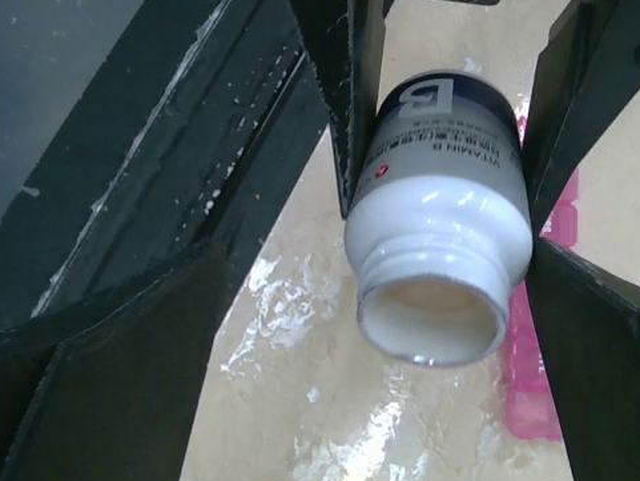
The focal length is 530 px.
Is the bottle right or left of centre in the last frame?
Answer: right
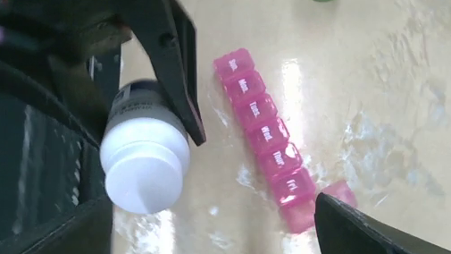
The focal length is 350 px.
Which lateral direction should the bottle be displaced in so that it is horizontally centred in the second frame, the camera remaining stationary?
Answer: right
